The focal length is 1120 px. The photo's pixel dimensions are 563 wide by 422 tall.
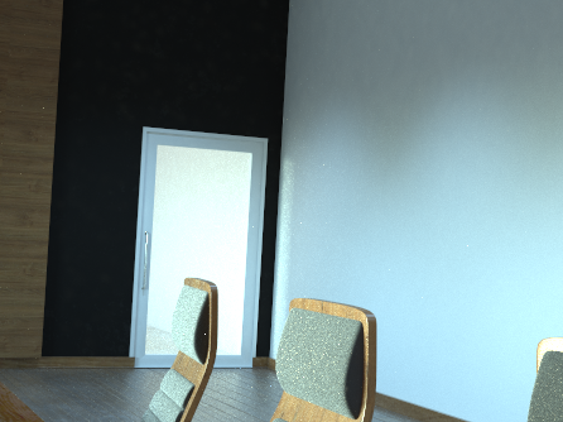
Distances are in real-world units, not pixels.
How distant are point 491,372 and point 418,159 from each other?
1.80 m

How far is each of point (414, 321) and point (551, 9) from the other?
253 centimetres

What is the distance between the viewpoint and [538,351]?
1.71m

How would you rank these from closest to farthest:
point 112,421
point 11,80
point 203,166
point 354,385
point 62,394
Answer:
point 354,385, point 112,421, point 62,394, point 11,80, point 203,166

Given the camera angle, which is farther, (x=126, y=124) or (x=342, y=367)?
(x=126, y=124)

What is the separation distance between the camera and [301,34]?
10.4 metres

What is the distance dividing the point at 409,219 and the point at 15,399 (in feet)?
18.3

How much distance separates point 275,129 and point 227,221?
0.99 metres

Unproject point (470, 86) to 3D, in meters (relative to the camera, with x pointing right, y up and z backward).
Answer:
(1.29, 0.85, -7.54)

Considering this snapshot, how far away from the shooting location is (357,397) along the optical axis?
82.4 inches

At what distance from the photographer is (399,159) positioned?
844cm

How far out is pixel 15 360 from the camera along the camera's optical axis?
32.0 feet

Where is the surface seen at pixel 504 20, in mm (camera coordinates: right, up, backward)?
(1450, 1238, -7193)

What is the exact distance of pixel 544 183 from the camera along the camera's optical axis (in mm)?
6666

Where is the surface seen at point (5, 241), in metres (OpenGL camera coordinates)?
(-2.32, -0.26, -9.64)

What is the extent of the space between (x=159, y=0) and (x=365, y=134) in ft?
8.26

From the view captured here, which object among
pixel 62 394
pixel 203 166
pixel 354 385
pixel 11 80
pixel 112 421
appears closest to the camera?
pixel 354 385

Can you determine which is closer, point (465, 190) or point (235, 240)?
point (465, 190)

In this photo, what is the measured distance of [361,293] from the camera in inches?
350

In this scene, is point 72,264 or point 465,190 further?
point 72,264

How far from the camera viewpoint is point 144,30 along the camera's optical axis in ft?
33.4

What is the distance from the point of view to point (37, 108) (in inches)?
384

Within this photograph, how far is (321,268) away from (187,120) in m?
1.91
